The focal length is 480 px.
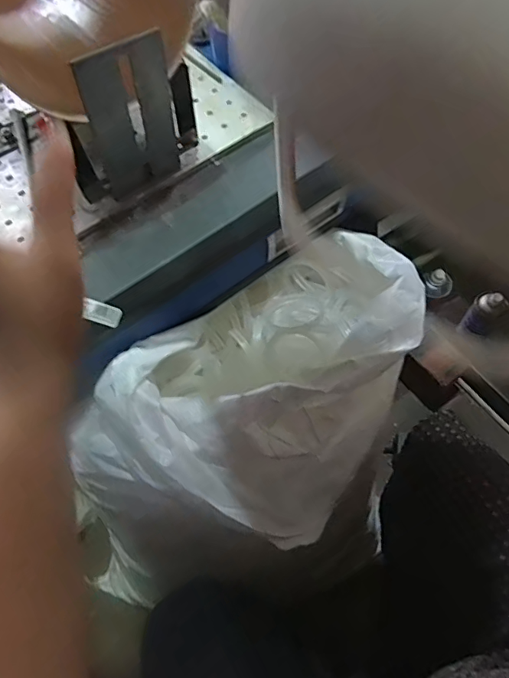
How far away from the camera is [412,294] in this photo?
0.481 metres

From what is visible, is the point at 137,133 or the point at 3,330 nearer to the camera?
the point at 3,330

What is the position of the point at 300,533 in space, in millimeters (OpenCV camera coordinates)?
(45, 190, 462)

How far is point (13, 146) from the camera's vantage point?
0.477m

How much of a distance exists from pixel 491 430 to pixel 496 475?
512 mm

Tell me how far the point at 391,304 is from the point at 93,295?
28.1 cm

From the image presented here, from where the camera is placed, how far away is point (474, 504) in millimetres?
489

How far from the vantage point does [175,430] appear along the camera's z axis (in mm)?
427

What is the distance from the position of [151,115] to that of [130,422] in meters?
0.254

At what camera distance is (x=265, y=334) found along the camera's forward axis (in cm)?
51.0

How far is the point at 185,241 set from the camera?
441 mm

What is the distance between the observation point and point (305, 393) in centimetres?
44.2

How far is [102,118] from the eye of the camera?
375 millimetres

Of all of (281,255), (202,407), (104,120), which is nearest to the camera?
(104,120)

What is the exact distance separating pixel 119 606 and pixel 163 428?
581 mm

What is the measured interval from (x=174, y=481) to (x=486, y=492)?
0.319 meters

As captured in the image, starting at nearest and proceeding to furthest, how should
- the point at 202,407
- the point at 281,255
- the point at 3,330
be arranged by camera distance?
1. the point at 3,330
2. the point at 202,407
3. the point at 281,255

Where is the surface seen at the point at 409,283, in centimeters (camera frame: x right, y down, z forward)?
(15.6, -5.6, 48.1)

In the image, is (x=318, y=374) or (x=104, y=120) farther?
(x=318, y=374)

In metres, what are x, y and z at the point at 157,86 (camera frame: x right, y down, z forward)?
(-0.076, -0.198, 0.382)

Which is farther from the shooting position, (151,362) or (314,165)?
(151,362)

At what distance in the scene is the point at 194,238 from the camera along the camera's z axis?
444 mm

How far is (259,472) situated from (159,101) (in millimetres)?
327
